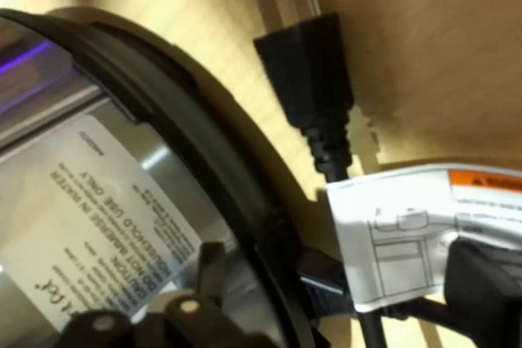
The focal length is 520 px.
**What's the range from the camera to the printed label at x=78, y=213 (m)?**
0.16 meters from the camera.

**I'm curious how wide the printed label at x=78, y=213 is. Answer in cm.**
I'd estimate 6 centimeters.

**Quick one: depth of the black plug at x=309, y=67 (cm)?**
Somewhere near 16 centimeters.

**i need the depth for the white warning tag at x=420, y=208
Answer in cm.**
Roughly 17 centimeters.

